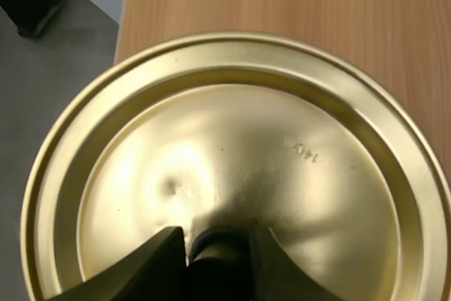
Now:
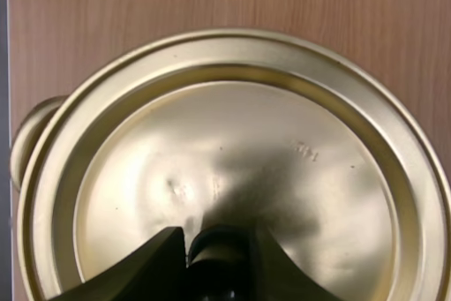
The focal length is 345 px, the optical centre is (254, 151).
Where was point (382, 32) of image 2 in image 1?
hidden
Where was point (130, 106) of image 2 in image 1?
moved
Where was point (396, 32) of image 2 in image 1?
hidden
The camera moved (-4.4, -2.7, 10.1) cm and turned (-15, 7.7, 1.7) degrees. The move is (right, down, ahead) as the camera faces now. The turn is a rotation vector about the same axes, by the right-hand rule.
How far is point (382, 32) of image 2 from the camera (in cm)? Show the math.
Match in image 1: hidden, so can't triangulate
Depth by eye ≈ 20.9 cm
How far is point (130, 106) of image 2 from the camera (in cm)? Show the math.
Match in image 1: it moved, so can't triangulate
Depth by eye ≈ 14.8 cm
